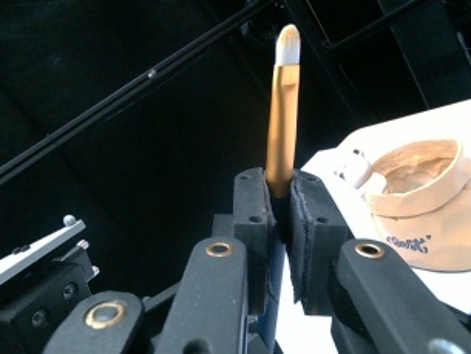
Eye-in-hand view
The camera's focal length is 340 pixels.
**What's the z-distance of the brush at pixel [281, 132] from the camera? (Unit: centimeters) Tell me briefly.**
The distance from the camera to the brush at pixel [281, 132] is 9.4 cm.

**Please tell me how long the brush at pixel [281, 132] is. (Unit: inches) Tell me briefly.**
Along its longest axis, the brush at pixel [281, 132] measures 1.9 in.

